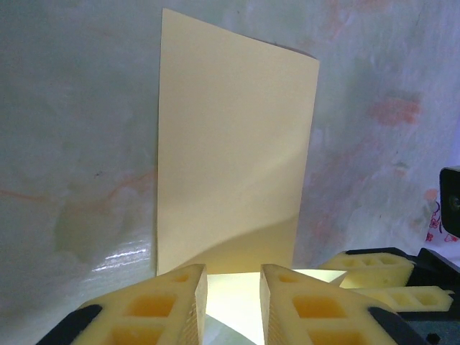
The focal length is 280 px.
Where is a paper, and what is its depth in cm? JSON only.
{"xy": [237, 93], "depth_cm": 12.3}
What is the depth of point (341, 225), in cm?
23.9
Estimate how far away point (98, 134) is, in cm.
8.6
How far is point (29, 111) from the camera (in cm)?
7.3
